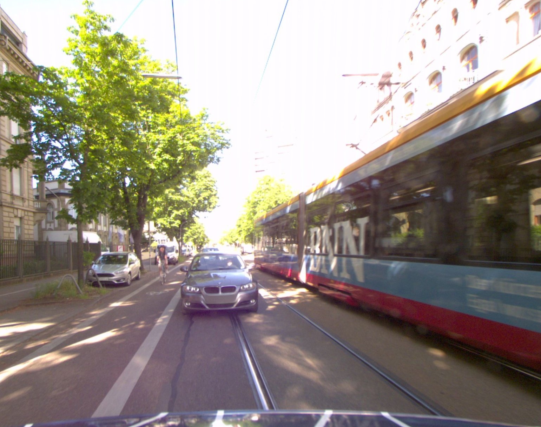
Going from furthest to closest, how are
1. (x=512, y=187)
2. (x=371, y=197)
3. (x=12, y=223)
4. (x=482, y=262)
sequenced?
(x=12, y=223) > (x=371, y=197) > (x=482, y=262) > (x=512, y=187)

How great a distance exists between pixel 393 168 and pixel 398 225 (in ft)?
3.08

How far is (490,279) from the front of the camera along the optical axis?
12.2 feet

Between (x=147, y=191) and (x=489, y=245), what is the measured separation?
16939mm

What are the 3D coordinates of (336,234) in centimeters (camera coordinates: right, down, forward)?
(145, 50, 764)

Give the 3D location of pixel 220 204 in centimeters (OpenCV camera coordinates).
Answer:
(-719, -121, 4444)

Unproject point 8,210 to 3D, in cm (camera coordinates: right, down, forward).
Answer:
(-1854, -33, 2024)

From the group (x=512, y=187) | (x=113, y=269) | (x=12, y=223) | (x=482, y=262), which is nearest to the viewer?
(x=512, y=187)

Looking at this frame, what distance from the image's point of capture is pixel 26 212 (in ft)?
73.4

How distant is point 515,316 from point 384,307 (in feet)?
7.92

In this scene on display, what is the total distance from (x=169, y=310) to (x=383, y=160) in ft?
19.9

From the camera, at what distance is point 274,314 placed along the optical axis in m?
7.38

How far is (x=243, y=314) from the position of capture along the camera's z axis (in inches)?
268

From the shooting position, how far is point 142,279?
16.1 metres

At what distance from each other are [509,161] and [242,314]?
4.85 meters

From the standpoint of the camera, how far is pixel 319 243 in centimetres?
900

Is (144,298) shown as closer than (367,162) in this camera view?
No

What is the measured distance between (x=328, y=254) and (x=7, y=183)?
23869mm

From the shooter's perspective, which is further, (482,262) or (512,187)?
(482,262)

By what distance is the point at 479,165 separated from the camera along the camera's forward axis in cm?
403

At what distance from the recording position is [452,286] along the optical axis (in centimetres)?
418

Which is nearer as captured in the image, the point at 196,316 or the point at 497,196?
the point at 497,196

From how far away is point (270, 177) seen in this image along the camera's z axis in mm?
63724
